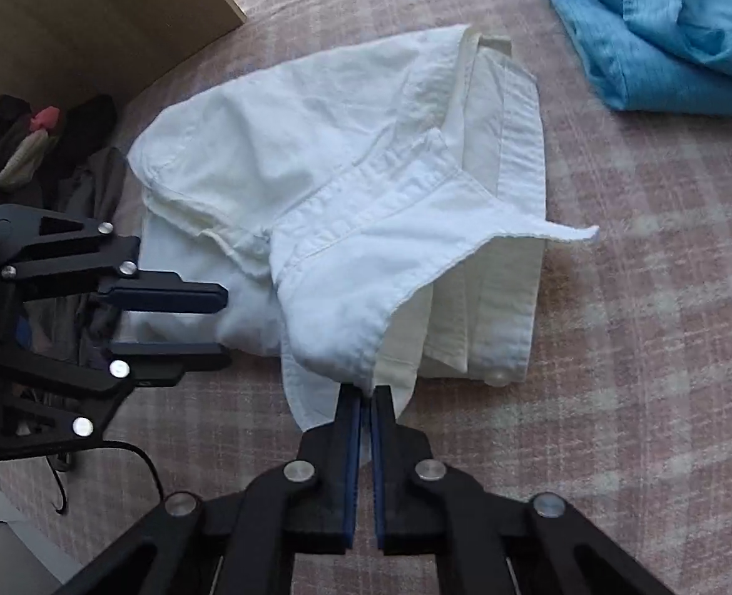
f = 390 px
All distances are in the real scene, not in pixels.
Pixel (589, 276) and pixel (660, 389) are 72 mm apart.
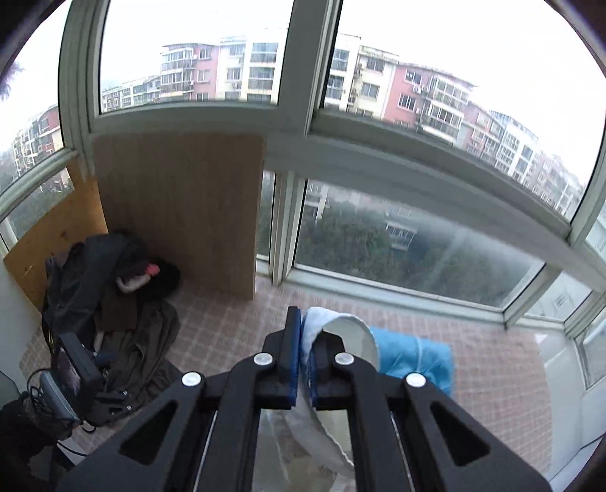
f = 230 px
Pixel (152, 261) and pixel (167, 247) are 93 mm apart.
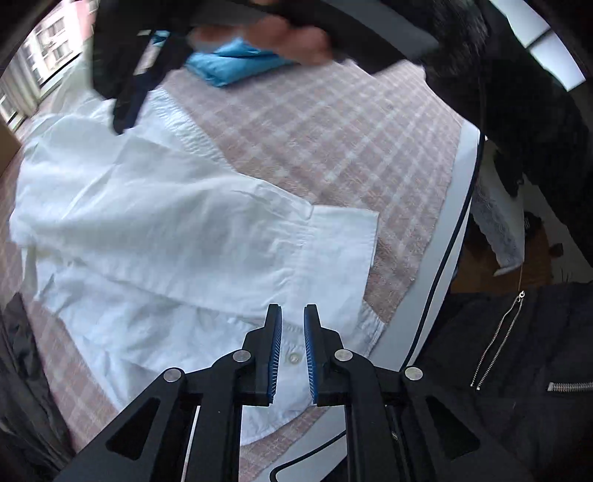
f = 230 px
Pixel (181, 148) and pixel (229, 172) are 65 mm apart.
